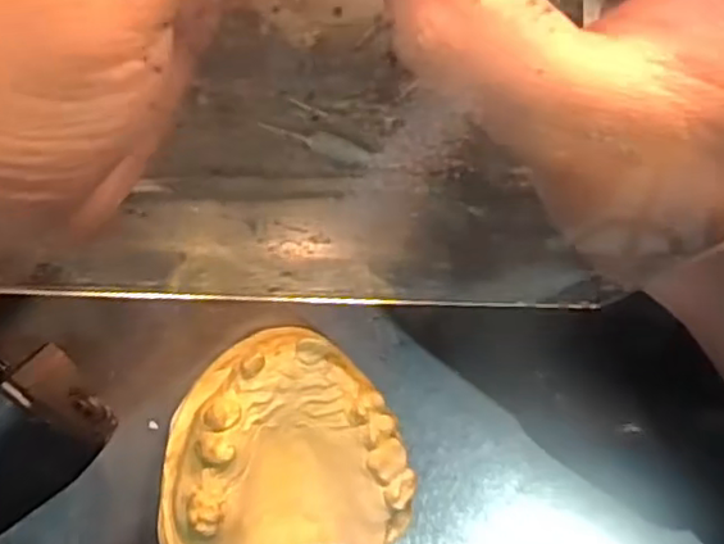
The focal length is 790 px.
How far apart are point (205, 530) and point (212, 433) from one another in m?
0.026

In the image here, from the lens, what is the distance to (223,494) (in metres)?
0.214

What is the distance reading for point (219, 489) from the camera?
21.3cm

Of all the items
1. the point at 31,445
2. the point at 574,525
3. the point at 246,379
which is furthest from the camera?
the point at 574,525

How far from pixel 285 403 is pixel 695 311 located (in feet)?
0.360

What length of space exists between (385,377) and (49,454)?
0.353ft

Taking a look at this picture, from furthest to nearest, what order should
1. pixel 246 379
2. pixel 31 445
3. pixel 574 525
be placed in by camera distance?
pixel 574 525
pixel 246 379
pixel 31 445

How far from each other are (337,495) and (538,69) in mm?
148

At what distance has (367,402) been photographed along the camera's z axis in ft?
0.723

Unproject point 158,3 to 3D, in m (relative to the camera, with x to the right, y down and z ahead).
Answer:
(-0.035, -0.047, 0.133)

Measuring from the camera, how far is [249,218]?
9.45 inches

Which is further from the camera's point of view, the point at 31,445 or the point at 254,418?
the point at 254,418

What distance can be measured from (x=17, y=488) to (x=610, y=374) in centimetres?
15.1

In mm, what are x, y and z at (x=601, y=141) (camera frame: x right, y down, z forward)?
(40, -22, 133)

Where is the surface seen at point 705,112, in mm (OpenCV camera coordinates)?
(53, -25, 125)

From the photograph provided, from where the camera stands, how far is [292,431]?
0.758ft

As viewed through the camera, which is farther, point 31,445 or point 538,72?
point 31,445

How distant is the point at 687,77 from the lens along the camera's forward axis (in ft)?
0.410

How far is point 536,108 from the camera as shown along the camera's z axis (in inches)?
5.15

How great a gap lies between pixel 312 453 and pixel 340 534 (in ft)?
0.083

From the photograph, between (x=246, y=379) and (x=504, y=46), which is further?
(x=246, y=379)

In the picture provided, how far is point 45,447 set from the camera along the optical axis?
0.609 ft

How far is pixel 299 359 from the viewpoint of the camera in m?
0.218
